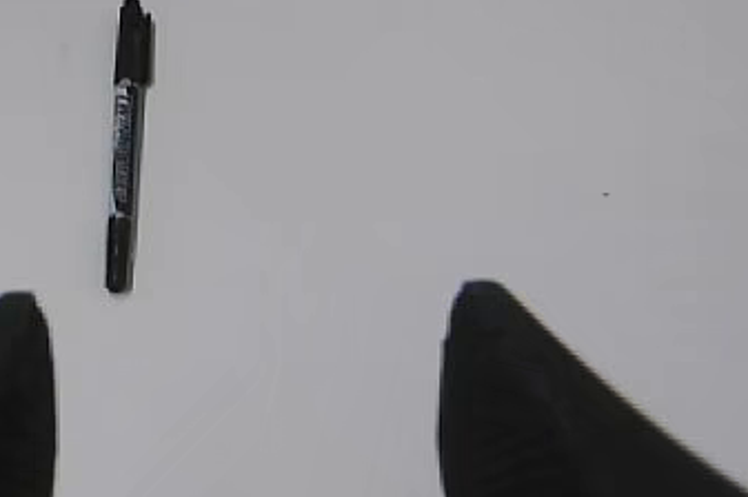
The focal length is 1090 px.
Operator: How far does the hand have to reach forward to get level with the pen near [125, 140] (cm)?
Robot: Roughly 27.4 centimetres.
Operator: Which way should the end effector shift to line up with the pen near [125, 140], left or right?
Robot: My answer: left.
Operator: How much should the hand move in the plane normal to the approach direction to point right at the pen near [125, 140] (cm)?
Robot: Move 4.4 centimetres to the left and 9.5 centimetres down.
